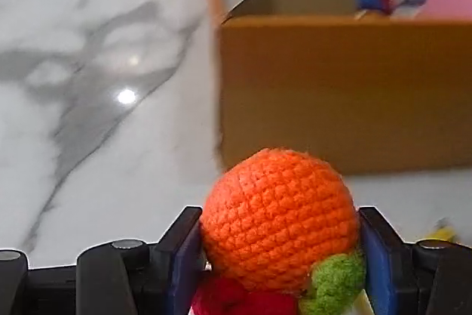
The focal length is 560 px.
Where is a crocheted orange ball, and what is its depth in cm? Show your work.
Position in the image: (279, 211)
Edges: (217, 272), (335, 171)
Span in the image = √((335 − 217)² + (272 − 171)²) = 155 px
Actual span ≈ 3.7 cm
Distance = focal length × actual span / span in the image = 560 × 3.7 / 155 = 13.4 cm
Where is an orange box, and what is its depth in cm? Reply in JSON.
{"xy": [366, 95], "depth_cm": 22.8}
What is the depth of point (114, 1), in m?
0.351
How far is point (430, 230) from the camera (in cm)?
27.3
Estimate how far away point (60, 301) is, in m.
0.091
